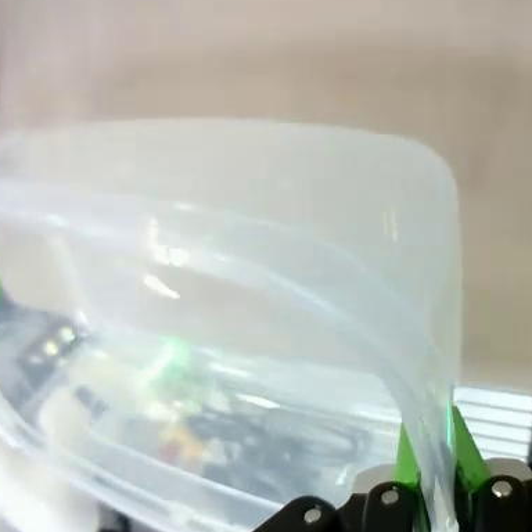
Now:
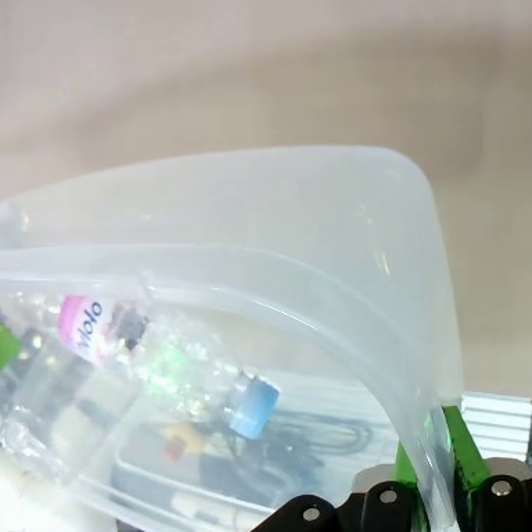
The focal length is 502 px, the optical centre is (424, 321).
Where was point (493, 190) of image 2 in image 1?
[480, 150]
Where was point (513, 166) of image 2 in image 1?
[499, 124]
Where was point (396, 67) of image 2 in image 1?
[384, 26]
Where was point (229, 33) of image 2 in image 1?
[230, 1]
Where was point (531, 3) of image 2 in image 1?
out of view
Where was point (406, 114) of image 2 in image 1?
[393, 73]
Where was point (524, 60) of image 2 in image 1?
[507, 15]
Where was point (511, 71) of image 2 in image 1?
[495, 26]
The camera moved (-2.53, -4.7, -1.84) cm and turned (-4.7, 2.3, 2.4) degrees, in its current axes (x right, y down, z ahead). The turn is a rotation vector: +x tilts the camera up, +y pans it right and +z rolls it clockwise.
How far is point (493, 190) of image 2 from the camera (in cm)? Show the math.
Match in image 1: (480, 150)
Lens distortion: too large to triangulate
Estimated depth ≈ 30.1 cm
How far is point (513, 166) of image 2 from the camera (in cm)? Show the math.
Match in image 1: (499, 124)
Lens distortion: too large to triangulate
Estimated depth ≈ 28.7 cm
